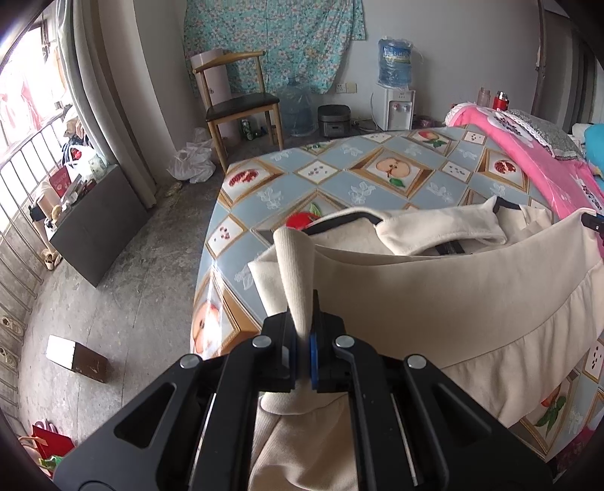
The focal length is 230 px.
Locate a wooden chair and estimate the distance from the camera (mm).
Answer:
(242, 102), 1122 mm

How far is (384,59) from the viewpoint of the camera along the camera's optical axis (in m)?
1.258

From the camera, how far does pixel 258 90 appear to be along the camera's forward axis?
155.6 cm

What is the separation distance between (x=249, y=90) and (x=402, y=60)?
3.985 feet

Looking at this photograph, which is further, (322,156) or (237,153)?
(237,153)

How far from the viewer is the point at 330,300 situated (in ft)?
0.399

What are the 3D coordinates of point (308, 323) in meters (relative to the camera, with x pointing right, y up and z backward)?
(0.002, -0.034, -0.091)

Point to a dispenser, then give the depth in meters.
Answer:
(395, 106), 1.507 meters

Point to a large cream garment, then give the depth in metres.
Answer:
[434,291], 0.136 metres

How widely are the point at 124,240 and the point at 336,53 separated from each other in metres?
1.952

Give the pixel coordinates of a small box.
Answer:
[77, 357]

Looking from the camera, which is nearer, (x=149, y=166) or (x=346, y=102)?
(x=149, y=166)

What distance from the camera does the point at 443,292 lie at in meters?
0.137

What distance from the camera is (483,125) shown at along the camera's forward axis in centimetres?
50.3

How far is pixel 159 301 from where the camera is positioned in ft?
2.694

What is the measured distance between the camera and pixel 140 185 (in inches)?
44.73

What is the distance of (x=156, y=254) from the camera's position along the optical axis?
1.001 meters

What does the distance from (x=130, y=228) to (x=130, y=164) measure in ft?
1.255

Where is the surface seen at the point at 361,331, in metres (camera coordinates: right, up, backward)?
(0.033, -0.052, -0.121)

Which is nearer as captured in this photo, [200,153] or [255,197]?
[255,197]

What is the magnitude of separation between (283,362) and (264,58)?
194.5 cm

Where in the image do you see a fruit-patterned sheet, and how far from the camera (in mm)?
(378, 178), 397 mm
